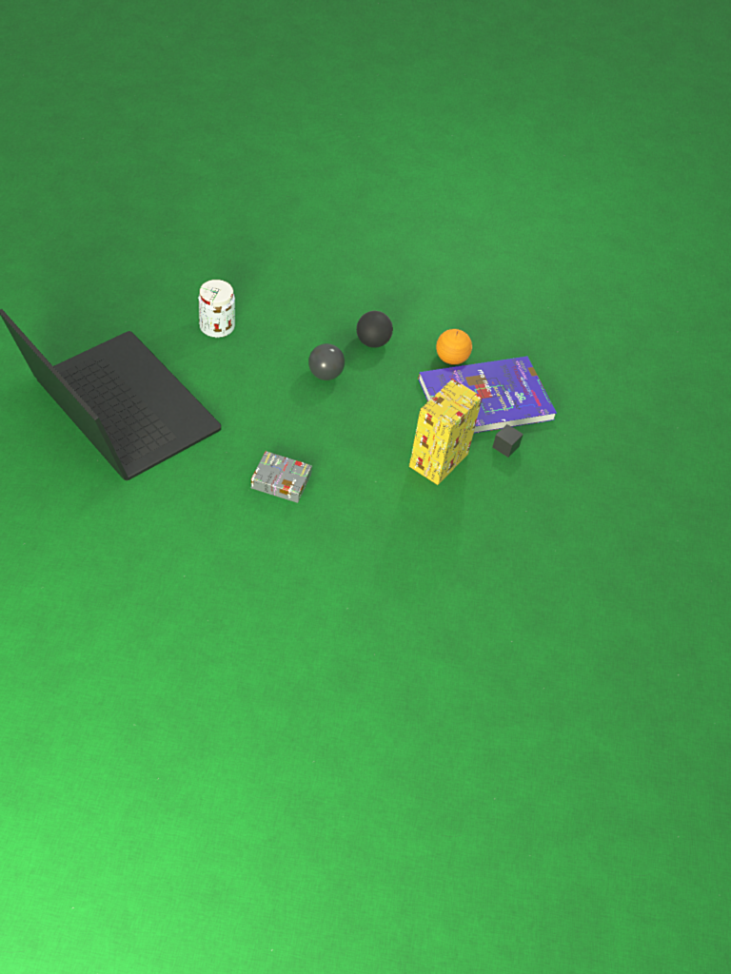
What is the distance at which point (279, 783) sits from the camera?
1660 millimetres

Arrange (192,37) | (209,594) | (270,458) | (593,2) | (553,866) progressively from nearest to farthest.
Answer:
(553,866)
(209,594)
(270,458)
(192,37)
(593,2)

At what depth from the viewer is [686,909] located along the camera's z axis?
5.244 ft

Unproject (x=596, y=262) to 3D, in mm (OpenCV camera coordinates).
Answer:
(517, -504, 2478)

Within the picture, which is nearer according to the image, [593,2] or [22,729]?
[22,729]

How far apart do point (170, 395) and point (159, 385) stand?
0.109 feet

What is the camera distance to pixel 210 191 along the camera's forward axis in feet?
8.230

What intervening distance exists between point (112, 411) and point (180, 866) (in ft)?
2.835

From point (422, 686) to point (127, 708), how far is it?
46.6 cm

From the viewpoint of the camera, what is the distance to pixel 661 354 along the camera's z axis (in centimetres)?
231.2

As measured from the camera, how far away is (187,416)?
207.4 centimetres

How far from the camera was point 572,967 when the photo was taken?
60.40 inches

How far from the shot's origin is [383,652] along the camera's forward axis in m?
1.815

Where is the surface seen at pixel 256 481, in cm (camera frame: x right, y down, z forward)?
(-19.5, -0.9, 197.8)

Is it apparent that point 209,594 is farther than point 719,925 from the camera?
Yes

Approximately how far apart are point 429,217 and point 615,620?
1.089m

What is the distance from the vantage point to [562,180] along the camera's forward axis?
2655 millimetres
